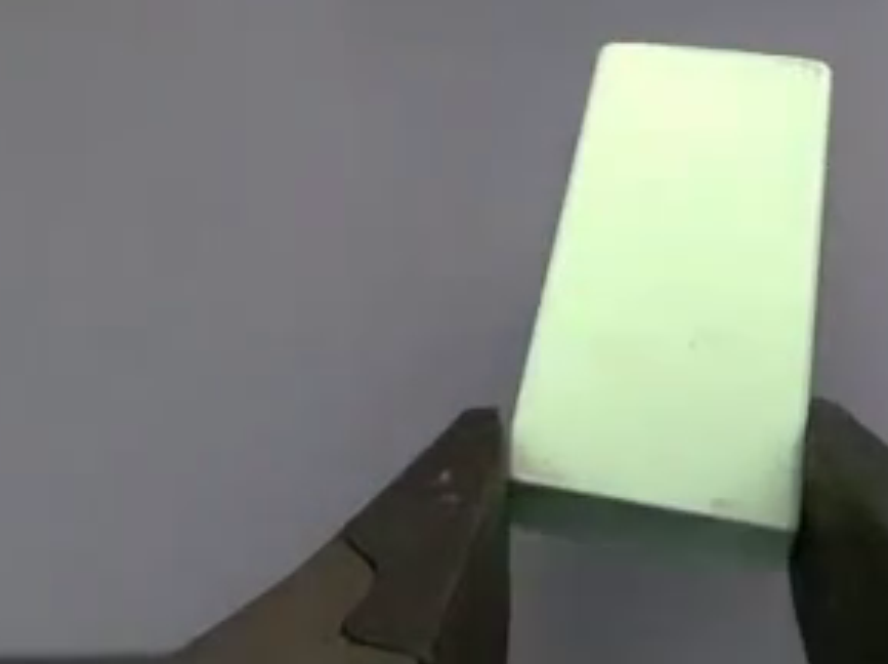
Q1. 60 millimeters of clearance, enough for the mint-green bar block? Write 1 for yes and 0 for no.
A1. 1

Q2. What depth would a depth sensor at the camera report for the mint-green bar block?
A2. approximately 105 millimeters

